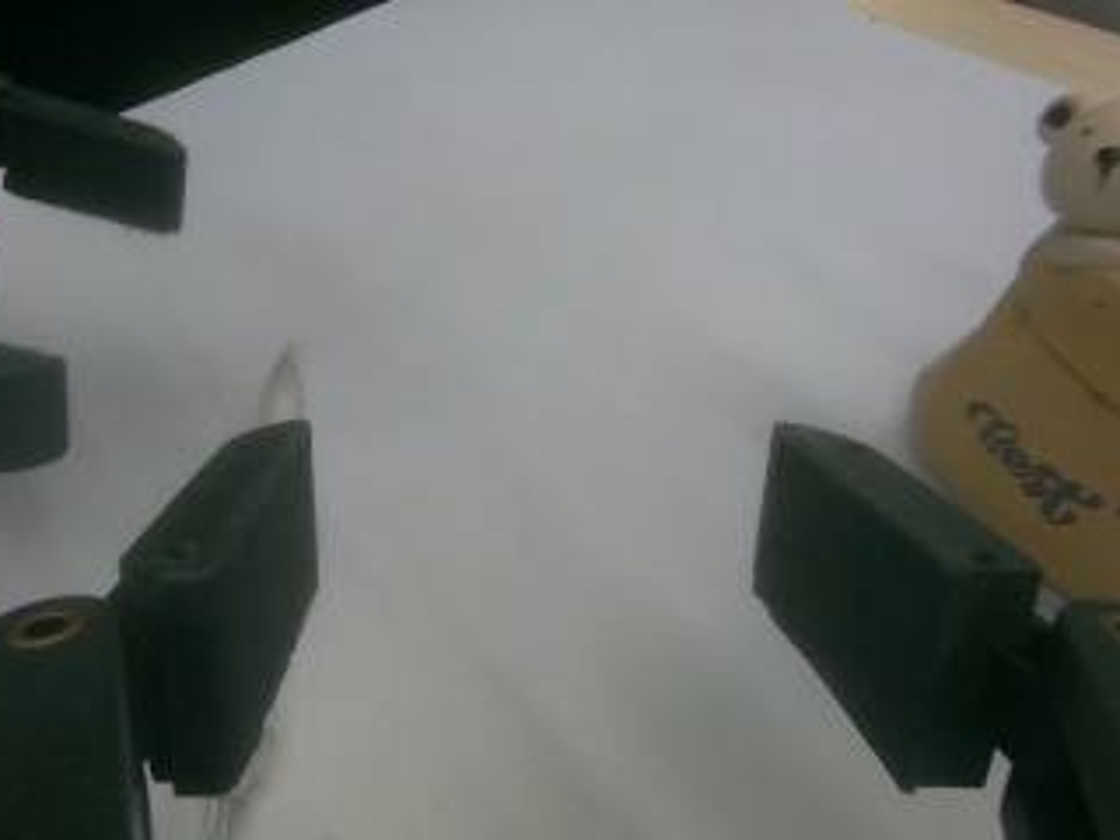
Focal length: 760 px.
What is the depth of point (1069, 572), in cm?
17.1
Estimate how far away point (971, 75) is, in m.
0.321
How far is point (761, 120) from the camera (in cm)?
31.5
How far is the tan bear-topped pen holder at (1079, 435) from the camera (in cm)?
16.8
